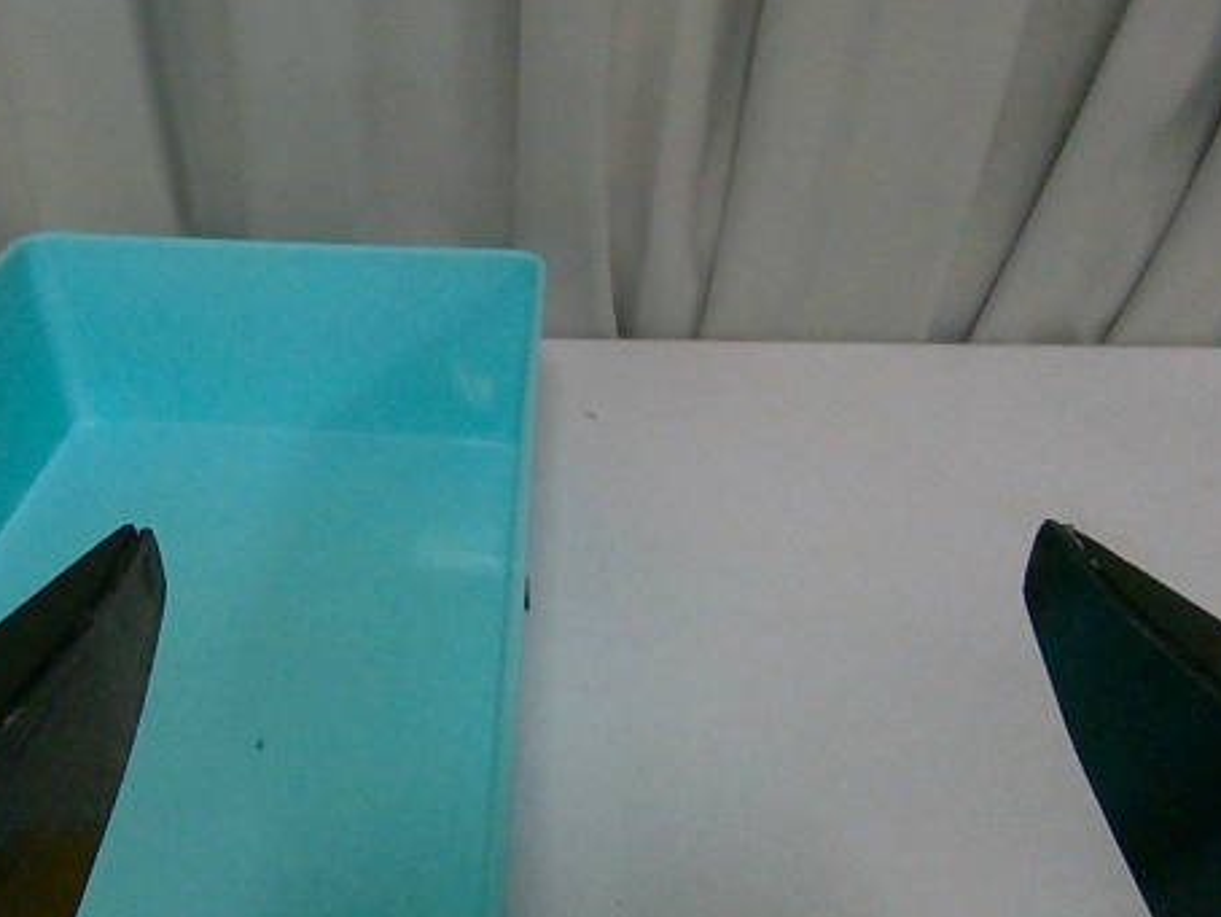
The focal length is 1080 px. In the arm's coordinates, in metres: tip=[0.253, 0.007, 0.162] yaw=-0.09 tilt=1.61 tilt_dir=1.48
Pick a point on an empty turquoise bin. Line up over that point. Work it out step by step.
Empty turquoise bin: at (28, 324)
Spot straight below the gripper: below the picture
Error right in the picture ≈ -0.212 m
Error up in the picture ≈ 0.353 m
Picture right, in the arm's axes = (cos(yaw), sin(yaw)) = (cos(-0.09), sin(-0.09)) = (0.996, -0.090)
Picture up, in the arm's axes = (-sin(yaw), cos(yaw)) = (0.090, 0.996)
Move = error right · picture right + error up · picture up = -0.212 · (0.996, -0.090) + 0.353 · (0.090, 0.996) = (-0.179, 0.371) m
Target = tip + move = (0.253, 0.007) + (-0.179, 0.371) = (0.074, 0.378) m
Distance to move = √((-0.179)² + 0.371²) = 0.412 m
Already lined up (within 0.02 m)? 0.412 ≥ 0.02, so no
